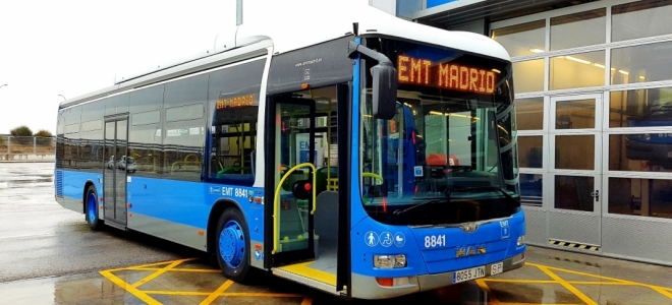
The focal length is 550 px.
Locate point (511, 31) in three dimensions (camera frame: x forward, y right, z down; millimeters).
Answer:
(11109, 3564, -2469)

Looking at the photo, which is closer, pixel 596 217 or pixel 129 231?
pixel 596 217

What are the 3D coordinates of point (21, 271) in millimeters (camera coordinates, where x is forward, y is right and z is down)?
(7840, -4498, 1713)

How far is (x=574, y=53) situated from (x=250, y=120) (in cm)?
631

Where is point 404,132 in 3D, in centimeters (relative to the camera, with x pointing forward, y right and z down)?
(524, 66, -19)

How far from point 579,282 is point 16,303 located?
715 centimetres

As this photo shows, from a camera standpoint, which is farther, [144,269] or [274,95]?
[144,269]

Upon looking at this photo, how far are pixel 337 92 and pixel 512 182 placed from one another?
7.36 ft

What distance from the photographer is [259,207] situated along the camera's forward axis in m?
6.54

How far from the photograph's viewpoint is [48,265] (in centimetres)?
820

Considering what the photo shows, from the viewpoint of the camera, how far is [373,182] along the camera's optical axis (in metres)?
5.12

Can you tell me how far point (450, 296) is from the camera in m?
6.69

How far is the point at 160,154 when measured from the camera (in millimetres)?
8875

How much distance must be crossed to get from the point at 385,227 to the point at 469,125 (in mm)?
1563

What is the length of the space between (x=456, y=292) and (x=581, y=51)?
543 cm

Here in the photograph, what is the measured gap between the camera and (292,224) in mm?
6531

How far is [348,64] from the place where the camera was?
536 centimetres

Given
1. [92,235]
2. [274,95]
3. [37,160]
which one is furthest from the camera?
[37,160]

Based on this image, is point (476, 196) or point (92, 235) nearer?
point (476, 196)

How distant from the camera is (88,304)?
20.6ft

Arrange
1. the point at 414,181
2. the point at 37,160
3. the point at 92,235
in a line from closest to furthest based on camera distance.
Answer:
1. the point at 414,181
2. the point at 92,235
3. the point at 37,160

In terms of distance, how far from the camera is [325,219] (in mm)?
6414

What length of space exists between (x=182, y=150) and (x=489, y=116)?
461 centimetres
